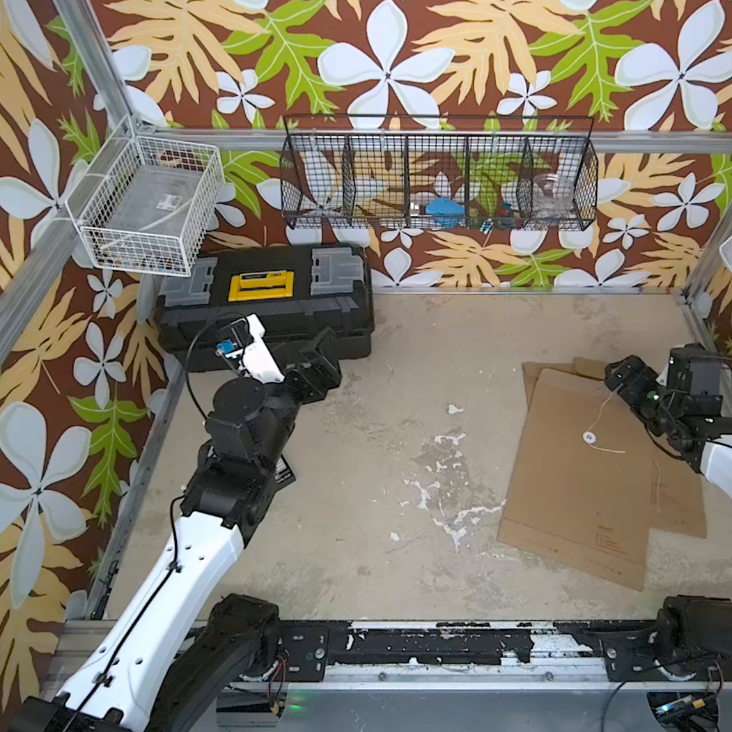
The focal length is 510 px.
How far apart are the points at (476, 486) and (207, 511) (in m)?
0.516
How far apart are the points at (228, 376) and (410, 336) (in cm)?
39.7
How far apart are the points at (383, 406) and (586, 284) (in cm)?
60.2
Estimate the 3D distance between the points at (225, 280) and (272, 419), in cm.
51.9
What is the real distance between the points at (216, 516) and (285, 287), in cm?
54.6
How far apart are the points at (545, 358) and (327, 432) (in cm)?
48.6
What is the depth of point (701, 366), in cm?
66.9
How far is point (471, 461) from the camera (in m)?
0.953
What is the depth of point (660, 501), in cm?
89.9
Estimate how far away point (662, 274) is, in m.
1.245
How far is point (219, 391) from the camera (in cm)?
55.3
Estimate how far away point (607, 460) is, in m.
0.946
